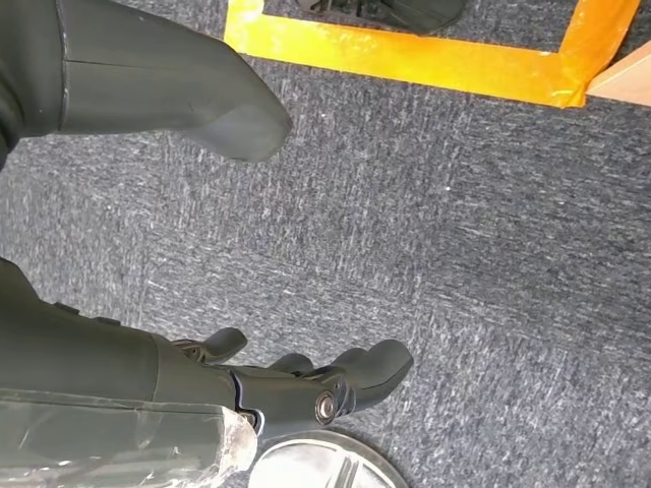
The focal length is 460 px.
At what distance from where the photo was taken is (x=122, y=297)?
0.88 m

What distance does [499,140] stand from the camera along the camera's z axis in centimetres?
60.7

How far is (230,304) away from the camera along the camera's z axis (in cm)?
80.2

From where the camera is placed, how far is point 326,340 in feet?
2.49

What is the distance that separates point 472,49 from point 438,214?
21.8cm

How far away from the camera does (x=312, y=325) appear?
76.1 centimetres

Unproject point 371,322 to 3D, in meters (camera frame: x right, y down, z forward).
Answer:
(0.072, 0.124, 0.726)

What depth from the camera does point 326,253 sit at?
725 mm

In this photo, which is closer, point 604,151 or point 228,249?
point 604,151

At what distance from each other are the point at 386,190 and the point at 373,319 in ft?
0.67

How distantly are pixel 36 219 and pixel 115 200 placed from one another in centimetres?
22.8

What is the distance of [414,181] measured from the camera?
0.66 meters

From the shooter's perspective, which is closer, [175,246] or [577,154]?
[577,154]

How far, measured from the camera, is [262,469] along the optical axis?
833mm

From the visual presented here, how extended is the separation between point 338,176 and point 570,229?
31.7cm

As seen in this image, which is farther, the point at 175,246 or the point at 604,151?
the point at 175,246

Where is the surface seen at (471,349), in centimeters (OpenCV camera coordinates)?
(21.2, 15.4, 68.2)

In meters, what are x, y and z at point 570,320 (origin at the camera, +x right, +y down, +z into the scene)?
(0.322, 0.102, 0.625)

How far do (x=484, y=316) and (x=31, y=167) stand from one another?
0.90m

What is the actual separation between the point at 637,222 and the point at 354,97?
0.39 meters

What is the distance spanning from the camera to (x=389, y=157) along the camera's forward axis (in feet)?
2.17
